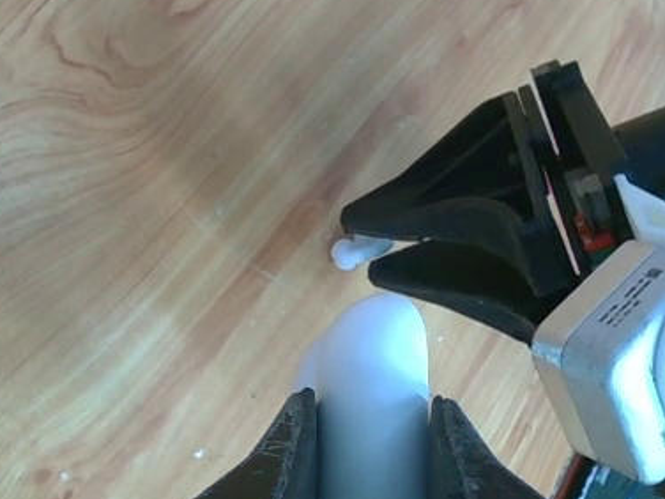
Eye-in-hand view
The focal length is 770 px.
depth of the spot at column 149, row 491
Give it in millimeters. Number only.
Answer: 266
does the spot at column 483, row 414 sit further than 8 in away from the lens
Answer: Yes.
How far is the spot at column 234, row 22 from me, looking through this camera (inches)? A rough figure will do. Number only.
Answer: 11
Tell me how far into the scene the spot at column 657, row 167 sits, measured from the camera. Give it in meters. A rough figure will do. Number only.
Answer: 0.22
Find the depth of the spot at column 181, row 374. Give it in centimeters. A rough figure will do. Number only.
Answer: 27
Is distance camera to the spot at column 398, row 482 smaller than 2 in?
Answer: No.
